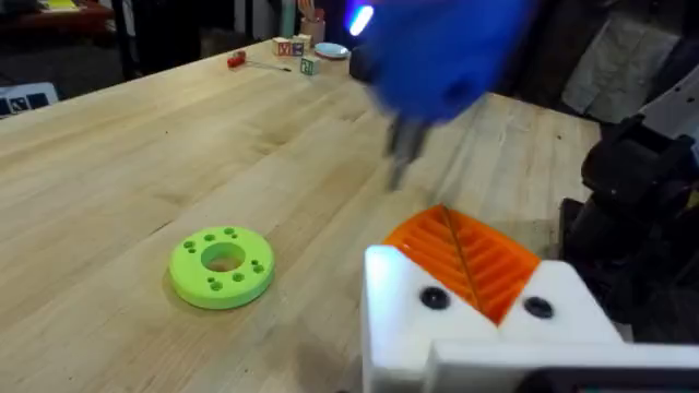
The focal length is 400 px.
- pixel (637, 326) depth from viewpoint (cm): 37.7
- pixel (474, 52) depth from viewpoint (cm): 10.0
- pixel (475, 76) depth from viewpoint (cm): 10.4
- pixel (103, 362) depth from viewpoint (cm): 28.4
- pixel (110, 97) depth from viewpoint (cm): 61.3
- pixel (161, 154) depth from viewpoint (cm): 50.9
